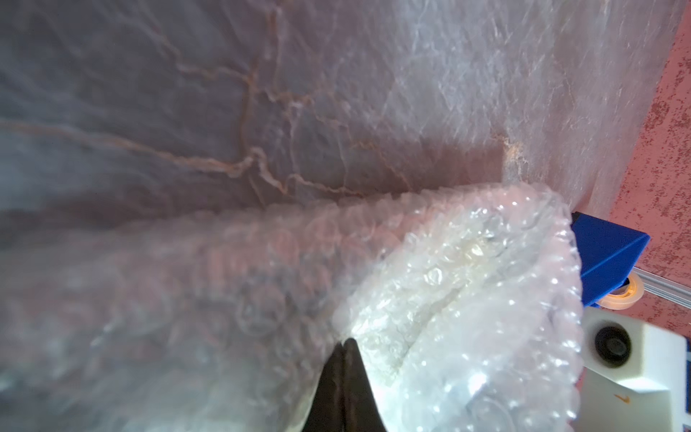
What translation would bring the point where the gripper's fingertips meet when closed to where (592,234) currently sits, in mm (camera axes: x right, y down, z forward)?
(296, -28, 191)

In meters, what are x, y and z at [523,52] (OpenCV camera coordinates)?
(0.084, -0.071, 0.113)

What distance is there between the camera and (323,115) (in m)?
0.066

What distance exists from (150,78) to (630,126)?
0.527 metres

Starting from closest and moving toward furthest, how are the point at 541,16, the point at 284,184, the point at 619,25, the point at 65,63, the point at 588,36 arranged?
the point at 65,63
the point at 284,184
the point at 541,16
the point at 588,36
the point at 619,25

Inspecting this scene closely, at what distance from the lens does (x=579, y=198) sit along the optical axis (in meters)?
0.306

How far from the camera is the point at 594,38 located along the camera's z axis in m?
0.156

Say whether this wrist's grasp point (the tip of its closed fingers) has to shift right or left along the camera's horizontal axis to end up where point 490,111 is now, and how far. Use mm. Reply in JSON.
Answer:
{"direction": "right", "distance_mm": 70}

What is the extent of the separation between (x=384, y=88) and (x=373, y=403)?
0.085 meters

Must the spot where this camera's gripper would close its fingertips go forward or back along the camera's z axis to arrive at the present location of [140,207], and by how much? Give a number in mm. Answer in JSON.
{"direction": "back", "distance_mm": 46}

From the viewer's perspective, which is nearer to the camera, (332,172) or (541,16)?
(332,172)

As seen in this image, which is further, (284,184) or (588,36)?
(588,36)

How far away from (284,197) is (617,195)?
2.524ft

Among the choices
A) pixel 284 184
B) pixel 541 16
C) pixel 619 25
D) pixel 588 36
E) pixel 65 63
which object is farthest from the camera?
pixel 619 25

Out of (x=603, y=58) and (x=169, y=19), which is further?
(x=603, y=58)

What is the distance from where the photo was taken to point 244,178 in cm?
6.0

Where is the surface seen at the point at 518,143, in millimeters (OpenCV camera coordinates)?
(105, -40, 144)

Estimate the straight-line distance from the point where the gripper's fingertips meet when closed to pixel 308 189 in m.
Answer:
0.063

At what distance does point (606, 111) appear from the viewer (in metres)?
0.237

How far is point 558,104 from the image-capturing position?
160mm

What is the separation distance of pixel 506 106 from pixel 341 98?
0.331ft

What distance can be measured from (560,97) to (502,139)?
7.1 centimetres

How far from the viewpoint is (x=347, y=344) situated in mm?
89

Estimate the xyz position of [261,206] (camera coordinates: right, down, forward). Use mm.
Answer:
(-22, -2, 65)

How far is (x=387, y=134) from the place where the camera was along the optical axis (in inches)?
3.23

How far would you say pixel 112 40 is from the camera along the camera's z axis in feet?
0.131
